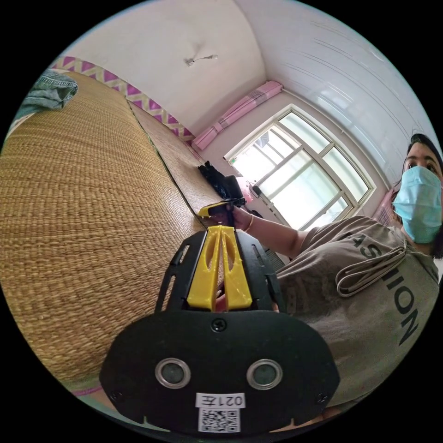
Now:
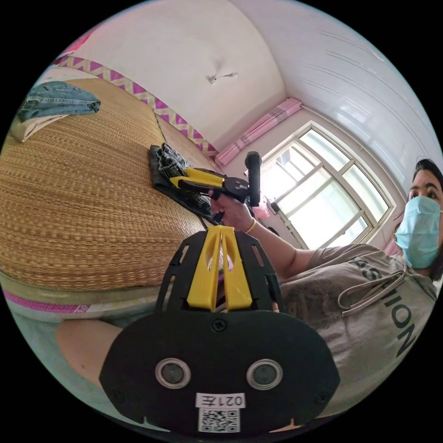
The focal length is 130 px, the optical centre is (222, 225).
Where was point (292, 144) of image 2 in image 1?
[271, 126]
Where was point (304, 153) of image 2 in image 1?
[284, 136]
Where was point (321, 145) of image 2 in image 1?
[301, 128]
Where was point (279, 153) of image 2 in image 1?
[258, 136]
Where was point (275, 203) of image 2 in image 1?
[257, 186]
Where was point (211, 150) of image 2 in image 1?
[187, 134]
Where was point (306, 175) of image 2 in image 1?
[285, 158]
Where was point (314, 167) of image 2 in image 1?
[293, 150]
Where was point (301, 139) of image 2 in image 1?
[281, 122]
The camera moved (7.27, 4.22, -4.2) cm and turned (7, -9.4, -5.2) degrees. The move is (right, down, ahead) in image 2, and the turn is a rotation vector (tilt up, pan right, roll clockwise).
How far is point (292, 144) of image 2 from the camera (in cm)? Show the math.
Match in image 1: (271, 126)
Lens distortion: too large to triangulate
Depth by eye ≈ 226.0 cm
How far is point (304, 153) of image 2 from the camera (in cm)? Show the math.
Match in image 1: (284, 136)
Lens distortion: too large to triangulate
Depth by eye ≈ 213.5 cm
